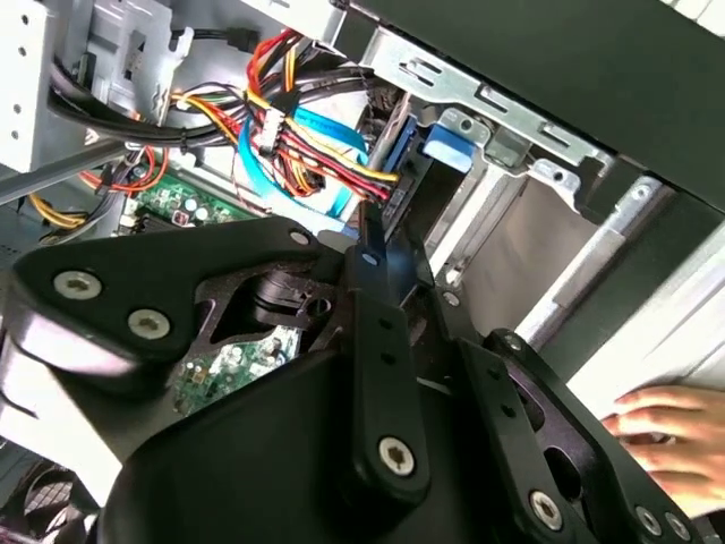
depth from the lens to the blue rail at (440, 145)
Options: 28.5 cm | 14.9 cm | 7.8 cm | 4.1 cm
14.9 cm
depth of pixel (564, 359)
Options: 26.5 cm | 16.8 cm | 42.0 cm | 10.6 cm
16.8 cm
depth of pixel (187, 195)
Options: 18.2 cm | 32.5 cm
32.5 cm
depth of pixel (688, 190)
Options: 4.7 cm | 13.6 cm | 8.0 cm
13.6 cm
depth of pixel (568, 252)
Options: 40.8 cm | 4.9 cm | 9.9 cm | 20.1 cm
20.1 cm
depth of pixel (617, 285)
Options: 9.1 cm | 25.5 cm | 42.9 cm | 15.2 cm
15.2 cm
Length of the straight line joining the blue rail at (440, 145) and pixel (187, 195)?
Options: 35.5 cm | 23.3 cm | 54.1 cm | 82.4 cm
23.3 cm
